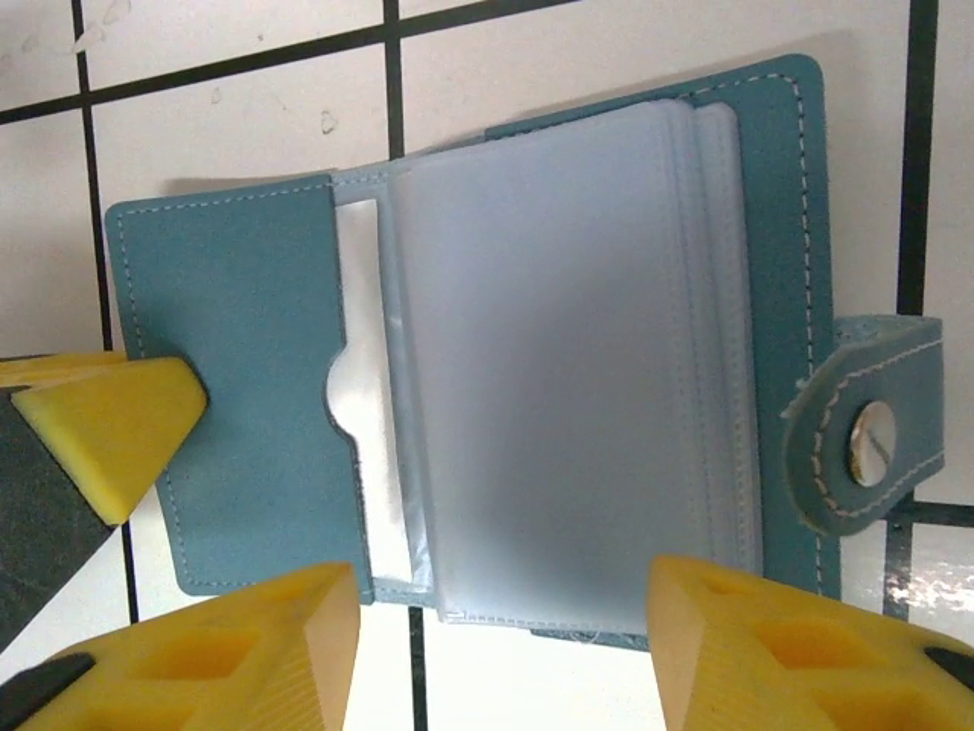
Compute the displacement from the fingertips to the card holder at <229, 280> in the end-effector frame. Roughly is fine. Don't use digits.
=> left sixty-six millimetres; up twenty-seven millimetres; forward seventy-three millimetres
